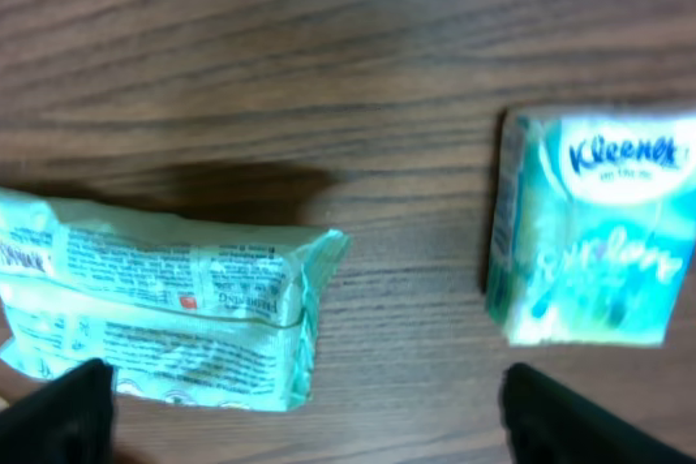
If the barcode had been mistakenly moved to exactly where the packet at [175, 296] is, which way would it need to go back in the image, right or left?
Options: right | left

left

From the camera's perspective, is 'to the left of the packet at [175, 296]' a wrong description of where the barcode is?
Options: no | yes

no

